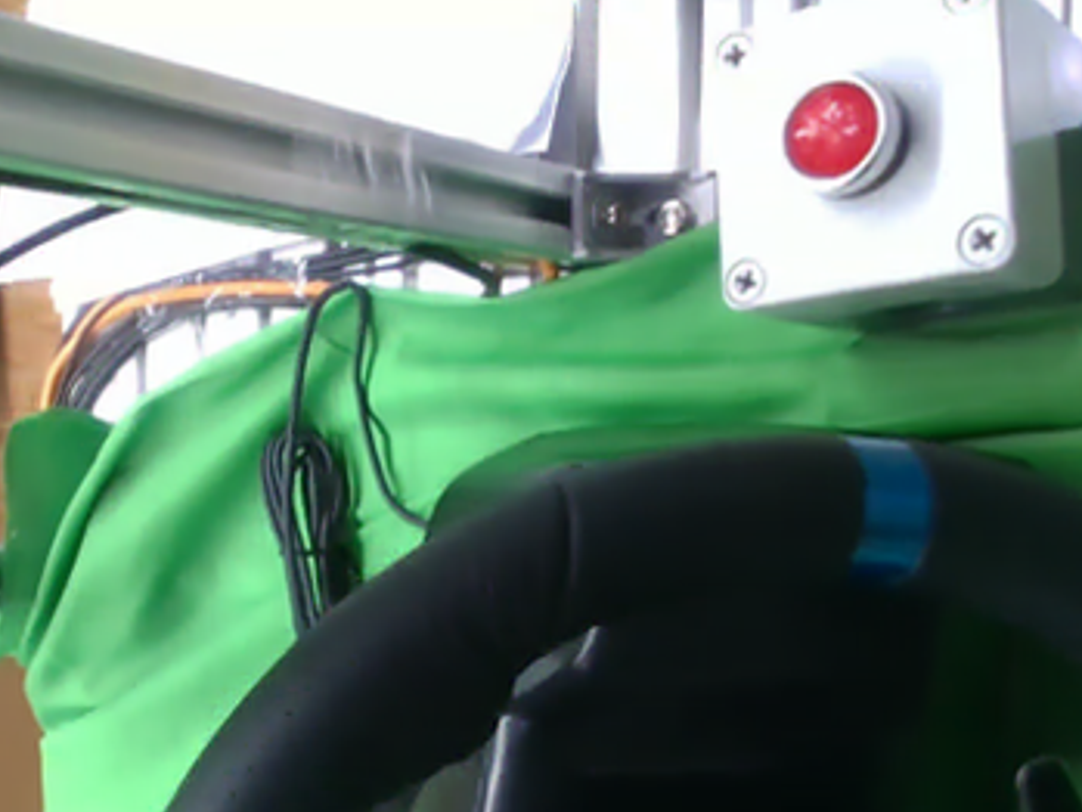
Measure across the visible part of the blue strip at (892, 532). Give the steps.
True span: about 2.6 cm
Opposite edges: (890, 440), (894, 583)
Apparent span = sqrt((894 - 890)^2 + (583 - 440)^2) = 143 px
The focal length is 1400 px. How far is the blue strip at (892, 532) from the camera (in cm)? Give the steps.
Distance = focal length * true span / apparent span = 1400 * 2.6 / 143 = 25.5 cm
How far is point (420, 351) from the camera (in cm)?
52.1
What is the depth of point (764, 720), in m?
0.34
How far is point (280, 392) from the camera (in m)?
0.56
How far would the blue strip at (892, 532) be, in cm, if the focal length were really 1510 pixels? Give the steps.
Distance = focal length * true span / apparent span = 1510 * 2.6 / 143 = 27.5 cm
